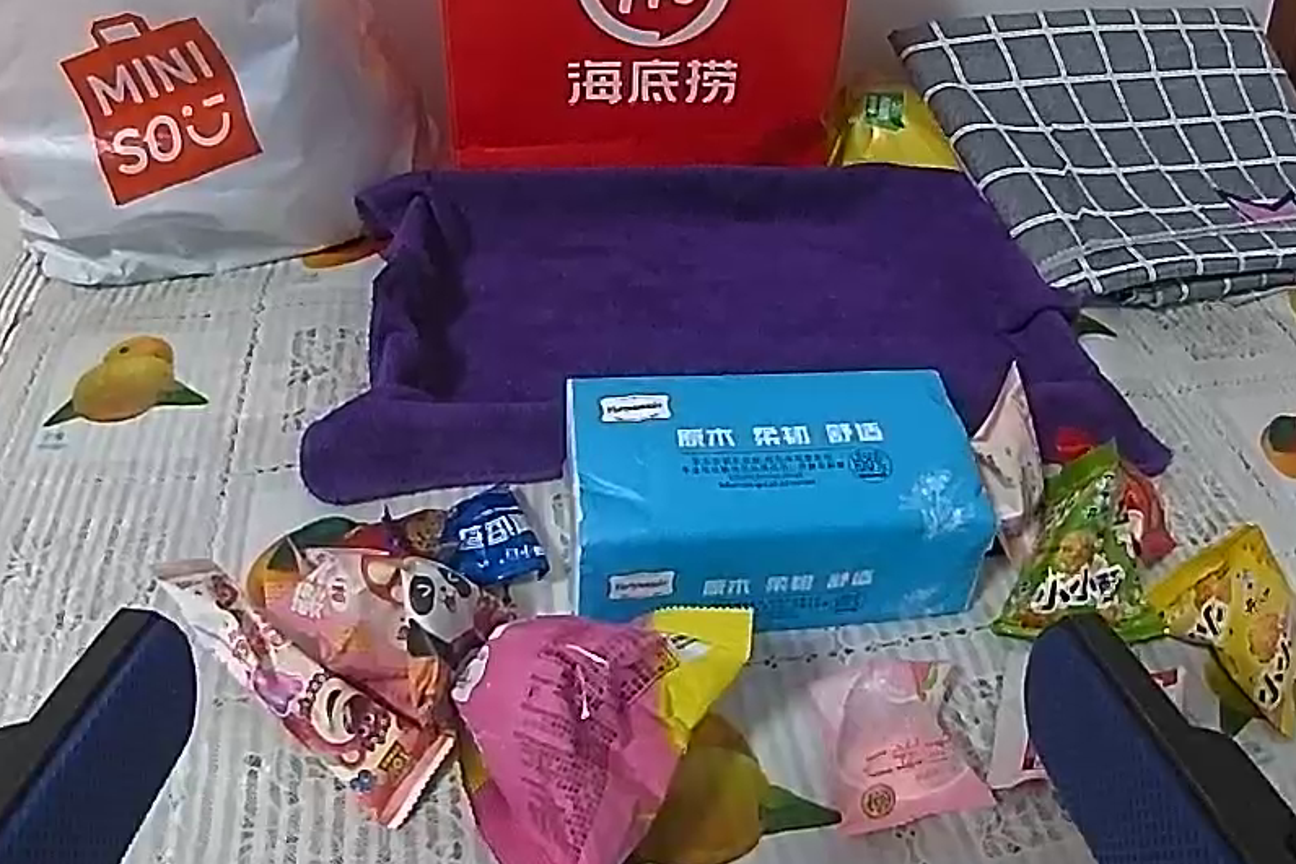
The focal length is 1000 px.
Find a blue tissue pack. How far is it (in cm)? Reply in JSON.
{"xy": [767, 498], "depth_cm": 34.5}
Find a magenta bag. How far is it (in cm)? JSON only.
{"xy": [570, 750], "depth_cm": 26.6}
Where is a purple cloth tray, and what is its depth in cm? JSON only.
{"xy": [710, 285], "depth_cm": 54.1}
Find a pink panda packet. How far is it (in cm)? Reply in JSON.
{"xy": [367, 637], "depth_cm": 31.3}
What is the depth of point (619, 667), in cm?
28.3
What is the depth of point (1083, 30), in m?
0.636
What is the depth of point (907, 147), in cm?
60.1
